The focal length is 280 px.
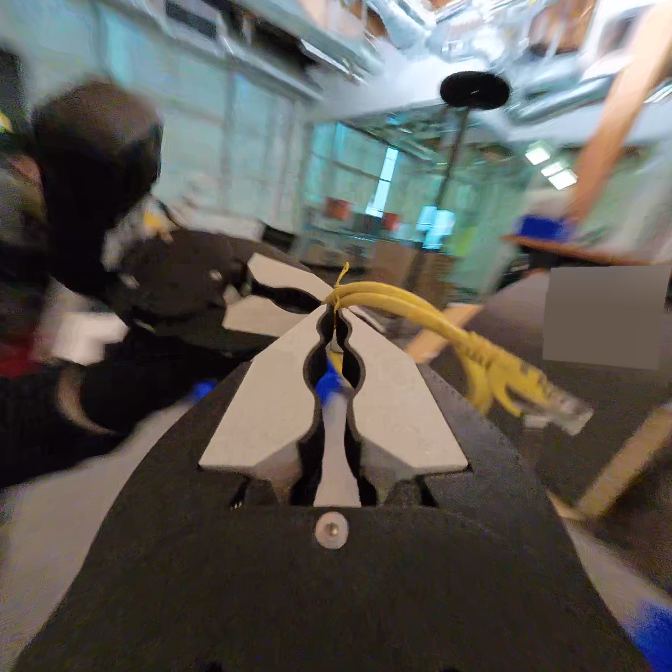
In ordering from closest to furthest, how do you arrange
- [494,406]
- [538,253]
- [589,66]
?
[494,406] → [538,253] → [589,66]

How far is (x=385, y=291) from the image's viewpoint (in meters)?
0.138

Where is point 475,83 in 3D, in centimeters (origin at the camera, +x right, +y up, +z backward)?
(73.8, 133.1, -148.8)

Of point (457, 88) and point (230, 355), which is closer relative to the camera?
point (230, 355)

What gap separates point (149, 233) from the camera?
6.46 inches

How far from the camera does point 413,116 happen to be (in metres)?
4.204

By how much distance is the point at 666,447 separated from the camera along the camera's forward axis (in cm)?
69.9

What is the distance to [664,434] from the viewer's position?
0.348 metres

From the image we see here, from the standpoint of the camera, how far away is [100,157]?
93mm

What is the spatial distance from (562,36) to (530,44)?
36.7 centimetres

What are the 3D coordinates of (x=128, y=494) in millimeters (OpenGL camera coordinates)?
(-43, -33, -58)

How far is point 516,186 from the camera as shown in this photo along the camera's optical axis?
410.4 centimetres

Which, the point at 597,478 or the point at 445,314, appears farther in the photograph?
the point at 445,314

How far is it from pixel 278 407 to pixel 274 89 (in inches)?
242.21

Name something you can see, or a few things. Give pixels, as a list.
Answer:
- plug (552, 403)
- cord (400, 301)
- twist tie (338, 291)

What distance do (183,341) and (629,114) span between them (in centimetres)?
304.9

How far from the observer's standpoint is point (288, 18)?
8.899 feet

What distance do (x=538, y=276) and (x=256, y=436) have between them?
29.27 inches
